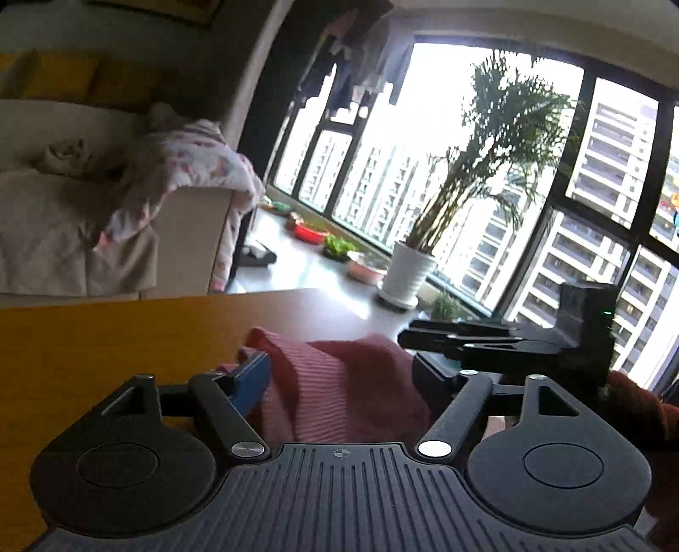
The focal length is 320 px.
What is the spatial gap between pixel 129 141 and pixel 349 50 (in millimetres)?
1815

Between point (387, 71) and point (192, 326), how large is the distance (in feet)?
7.751

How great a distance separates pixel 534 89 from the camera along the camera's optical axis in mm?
1525

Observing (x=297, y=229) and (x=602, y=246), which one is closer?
(x=602, y=246)

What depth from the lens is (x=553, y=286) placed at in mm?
1759

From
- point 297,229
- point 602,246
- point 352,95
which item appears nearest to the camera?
point 602,246

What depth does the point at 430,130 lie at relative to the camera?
2217mm

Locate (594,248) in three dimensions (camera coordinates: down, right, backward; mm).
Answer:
(-209, 1625, -1545)

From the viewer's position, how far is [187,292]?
931 millimetres

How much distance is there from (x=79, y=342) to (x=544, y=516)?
33.6 cm

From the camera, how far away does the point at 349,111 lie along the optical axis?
2.779m

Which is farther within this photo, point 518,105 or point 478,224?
point 478,224

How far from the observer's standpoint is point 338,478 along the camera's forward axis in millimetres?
53

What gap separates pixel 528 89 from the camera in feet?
5.087

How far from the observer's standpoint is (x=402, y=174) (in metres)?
2.580

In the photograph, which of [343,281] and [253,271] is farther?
[343,281]

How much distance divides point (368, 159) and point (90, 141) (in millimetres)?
2393

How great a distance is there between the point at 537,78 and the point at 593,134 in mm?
534

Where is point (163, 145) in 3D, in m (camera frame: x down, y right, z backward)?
(-0.359, -0.468, -0.696)

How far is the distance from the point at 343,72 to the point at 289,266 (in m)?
1.754

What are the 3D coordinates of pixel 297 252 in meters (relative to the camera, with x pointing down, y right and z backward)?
(-0.228, -0.339, -2.503)

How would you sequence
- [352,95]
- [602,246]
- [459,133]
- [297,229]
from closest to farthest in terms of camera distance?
[602,246] → [459,133] → [352,95] → [297,229]

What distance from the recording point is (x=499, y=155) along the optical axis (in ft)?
5.853
